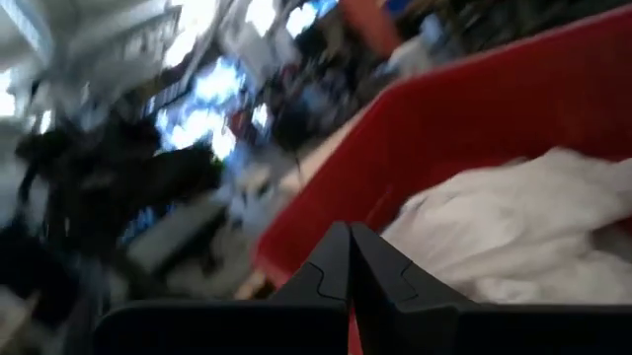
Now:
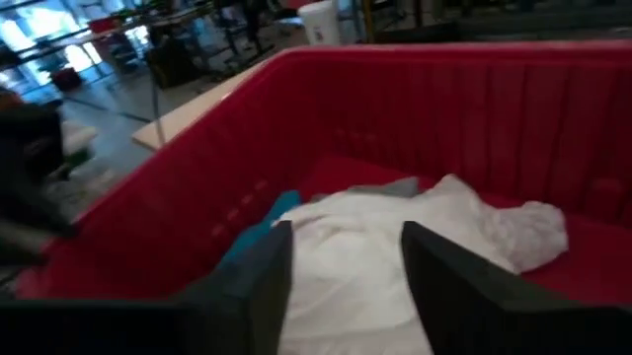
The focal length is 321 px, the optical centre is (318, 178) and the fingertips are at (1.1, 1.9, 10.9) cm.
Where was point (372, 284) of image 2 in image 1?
[484, 223]
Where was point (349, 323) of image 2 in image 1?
[472, 250]
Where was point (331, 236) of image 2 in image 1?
[448, 201]
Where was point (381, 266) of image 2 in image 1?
[491, 210]
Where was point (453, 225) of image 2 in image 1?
[552, 176]
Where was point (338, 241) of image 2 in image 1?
[454, 202]
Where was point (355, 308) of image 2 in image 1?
[473, 241]
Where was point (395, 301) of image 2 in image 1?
[506, 231]
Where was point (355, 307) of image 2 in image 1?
[472, 240]
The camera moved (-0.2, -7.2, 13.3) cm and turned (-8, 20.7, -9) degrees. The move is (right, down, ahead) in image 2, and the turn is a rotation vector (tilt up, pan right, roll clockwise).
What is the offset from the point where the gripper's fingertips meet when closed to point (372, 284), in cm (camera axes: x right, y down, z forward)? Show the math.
In image 1: (484, 223)
Lens distortion: small
With the camera's turn undone = (484, 223) rotated by (8, -20.7, 9) degrees = (350, 189)
Shift in y = 189 - 284 = -95 px
Pixels from centre = 189 - 178 = 11 px
Depth = (focal length * move down - pixels from centre * move ahead) / shift = (321 * (-7.2) - 11 * 13.3) / (-95) = (-2311.2 - 146.3) / (-95) = -2457.5 / (-95) = 25.9 cm
Right of the camera = (x - centre x) * depth / focal length = (372 - 318) * 25.9 / 321 = 4.4 cm
Down from the camera = (y - centre y) * depth / focal length = (284 - 178) * 25.9 / 321 = 8.6 cm
Offset = (right, down, depth) - fingertips = (4.4, 8.6, 25.9) - (1.1, 1.9, 10.9) = (3.3, 6.7, 15.0) cm
Between the fingers? no
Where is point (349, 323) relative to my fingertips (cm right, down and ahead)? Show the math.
In image 1: (472, 250)
Lens distortion: small
With the camera's turn undone = (472, 250) rotated by (8, -20.7, 9) degrees = (336, 211)
Shift in y = 211 - 323 = -112 px
Pixels from centre = 211 - 178 = 33 px
Depth = (focal length * move down - pixels from centre * move ahead) / shift = (321 * (-7.2) - 33 * 13.3) / (-112) = (-2311.2 - 438.9) / (-112) = -2750.1 / (-112) = 24.6 cm
Right of the camera = (x - centre x) * depth / focal length = (349 - 318) * 24.6 / 321 = 2.4 cm
Down from the camera = (y - centre y) * depth / focal length = (323 - 178) * 24.6 / 321 = 11.1 cm
Offset = (right, down, depth) - fingertips = (2.4, 11.1, 24.6) - (1.1, 1.9, 10.9) = (1.3, 9.2, 13.7) cm
Between the fingers? no
